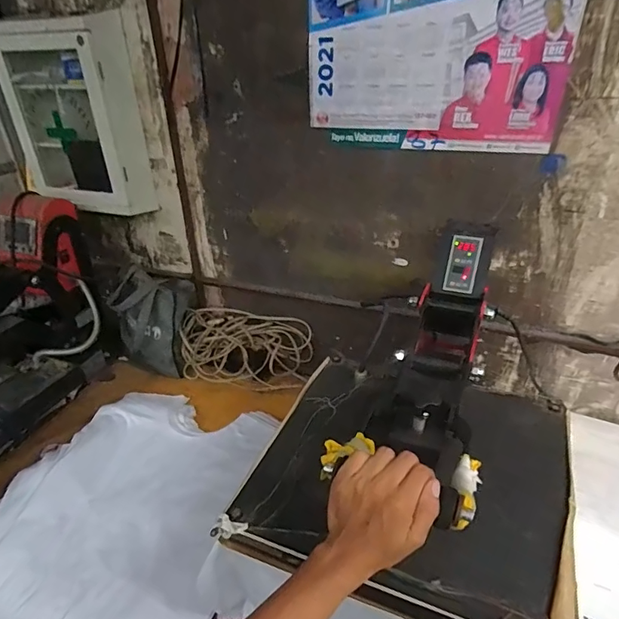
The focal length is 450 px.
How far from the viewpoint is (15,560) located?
2.458 feet

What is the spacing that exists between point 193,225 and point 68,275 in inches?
13.33

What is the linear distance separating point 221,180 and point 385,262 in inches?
17.37

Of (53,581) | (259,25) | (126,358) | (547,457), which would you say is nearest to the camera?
(547,457)

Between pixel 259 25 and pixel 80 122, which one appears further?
pixel 80 122

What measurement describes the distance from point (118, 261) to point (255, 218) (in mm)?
545

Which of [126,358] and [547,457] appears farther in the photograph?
[126,358]

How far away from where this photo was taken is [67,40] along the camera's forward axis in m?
1.016

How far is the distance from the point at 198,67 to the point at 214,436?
81.1 centimetres

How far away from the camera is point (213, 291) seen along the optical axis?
4.223 ft

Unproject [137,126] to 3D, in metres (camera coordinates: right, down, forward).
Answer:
(-0.417, -0.435, 1.094)

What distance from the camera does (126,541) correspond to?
2.506 ft

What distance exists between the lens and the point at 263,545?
0.524 metres

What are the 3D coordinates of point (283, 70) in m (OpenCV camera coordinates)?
(-0.055, -0.479, 0.939)

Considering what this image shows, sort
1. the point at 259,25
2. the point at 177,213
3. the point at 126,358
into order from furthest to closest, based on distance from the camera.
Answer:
the point at 126,358 > the point at 177,213 > the point at 259,25

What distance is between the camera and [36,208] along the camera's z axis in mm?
1077

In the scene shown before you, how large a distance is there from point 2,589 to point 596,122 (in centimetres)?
129.0

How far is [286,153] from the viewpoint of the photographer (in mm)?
1019

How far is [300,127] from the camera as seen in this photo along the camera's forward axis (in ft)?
3.218

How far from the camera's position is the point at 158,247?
50.74 inches

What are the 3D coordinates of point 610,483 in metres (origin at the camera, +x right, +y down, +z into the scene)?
(0.551, 0.321, 0.816)

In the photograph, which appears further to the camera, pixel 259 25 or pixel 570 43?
pixel 259 25

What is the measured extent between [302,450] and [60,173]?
3.281 ft
